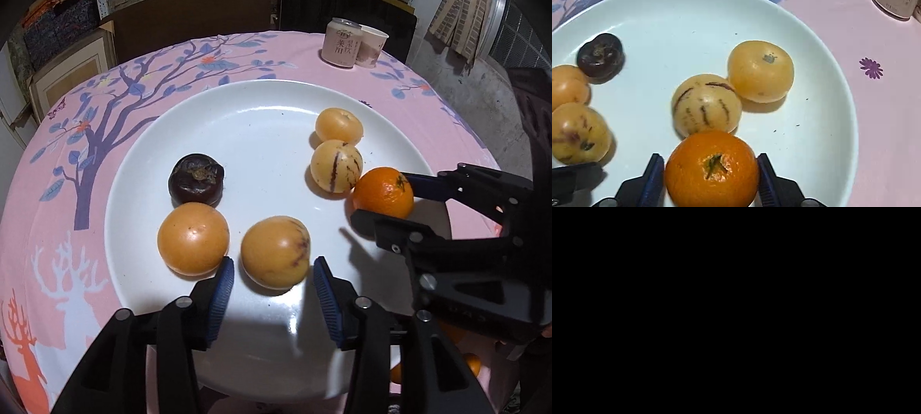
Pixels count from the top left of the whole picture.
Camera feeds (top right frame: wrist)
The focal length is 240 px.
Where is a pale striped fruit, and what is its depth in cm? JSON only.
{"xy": [706, 105], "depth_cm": 12.6}
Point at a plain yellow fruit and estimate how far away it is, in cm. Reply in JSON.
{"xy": [564, 87], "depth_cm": 14.5}
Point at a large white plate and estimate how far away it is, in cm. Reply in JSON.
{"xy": [822, 115], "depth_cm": 13.9}
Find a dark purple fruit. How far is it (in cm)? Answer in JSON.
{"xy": [600, 56], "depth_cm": 17.0}
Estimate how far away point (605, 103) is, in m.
0.17
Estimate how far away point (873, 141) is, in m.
0.14
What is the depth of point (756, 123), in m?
0.15
